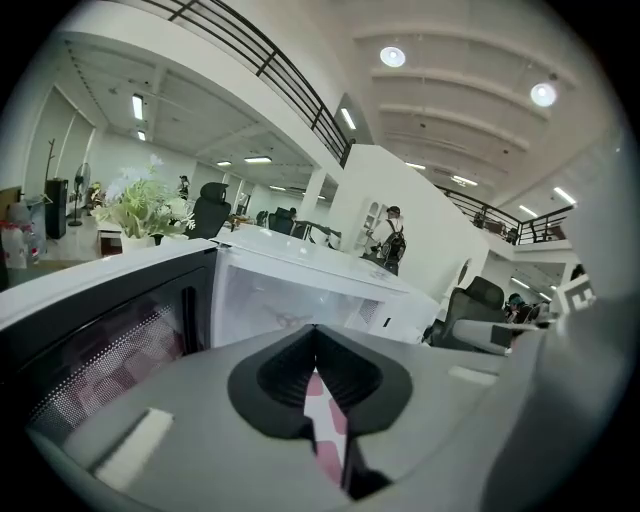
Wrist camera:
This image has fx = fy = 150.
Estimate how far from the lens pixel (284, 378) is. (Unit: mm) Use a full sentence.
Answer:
The distance from the camera to pixel (284, 378) is 71 mm.
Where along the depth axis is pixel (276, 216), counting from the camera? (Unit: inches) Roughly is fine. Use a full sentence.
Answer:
From the lens, pixel (276, 216) is about 92 in away.
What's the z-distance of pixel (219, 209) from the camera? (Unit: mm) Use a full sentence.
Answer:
Along the camera's viewing axis, pixel (219, 209) is 976 mm out.
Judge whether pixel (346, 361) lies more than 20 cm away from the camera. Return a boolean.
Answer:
false
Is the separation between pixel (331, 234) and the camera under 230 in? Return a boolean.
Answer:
true
